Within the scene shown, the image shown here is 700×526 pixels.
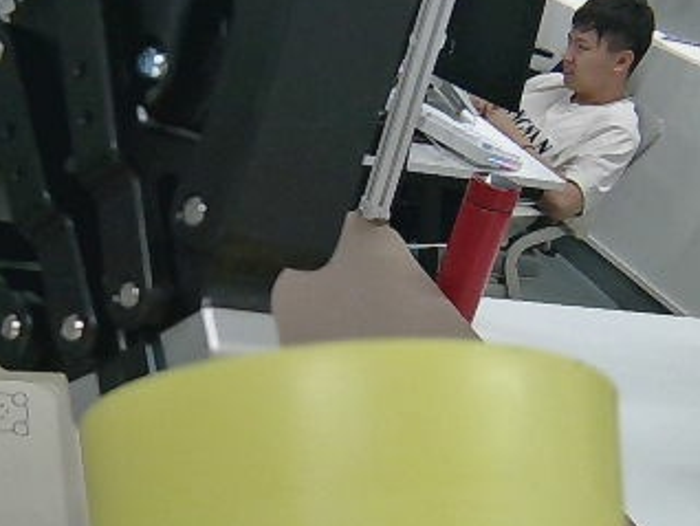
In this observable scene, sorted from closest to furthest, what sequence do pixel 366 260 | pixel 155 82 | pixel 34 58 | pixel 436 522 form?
pixel 436 522 < pixel 155 82 < pixel 34 58 < pixel 366 260

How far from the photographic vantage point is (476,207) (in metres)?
1.282

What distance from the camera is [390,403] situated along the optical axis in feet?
0.365

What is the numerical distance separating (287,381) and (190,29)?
0.314ft

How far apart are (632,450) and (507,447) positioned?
1173 mm

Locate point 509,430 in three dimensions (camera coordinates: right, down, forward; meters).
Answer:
(0.018, 0.019, 0.116)

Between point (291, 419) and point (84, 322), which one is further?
point (84, 322)

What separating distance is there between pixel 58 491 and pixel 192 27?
605mm

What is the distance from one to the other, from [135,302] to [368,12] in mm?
64

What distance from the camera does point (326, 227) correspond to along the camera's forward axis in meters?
0.180

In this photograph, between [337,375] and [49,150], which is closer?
[337,375]

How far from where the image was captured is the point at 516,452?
11.5cm

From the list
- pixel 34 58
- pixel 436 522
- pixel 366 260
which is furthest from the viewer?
pixel 366 260

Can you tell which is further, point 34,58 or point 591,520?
point 34,58

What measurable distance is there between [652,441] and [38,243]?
116.9 cm

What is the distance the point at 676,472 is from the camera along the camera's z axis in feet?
3.949

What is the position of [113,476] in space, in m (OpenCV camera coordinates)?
(-0.029, 0.026, 0.122)

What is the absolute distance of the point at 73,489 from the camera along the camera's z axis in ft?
2.387

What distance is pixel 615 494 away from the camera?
0.129m

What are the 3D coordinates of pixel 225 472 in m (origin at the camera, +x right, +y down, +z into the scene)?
(-0.014, 0.023, 0.111)

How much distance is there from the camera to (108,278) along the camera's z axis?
0.185m

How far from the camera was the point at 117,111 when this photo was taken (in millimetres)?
185
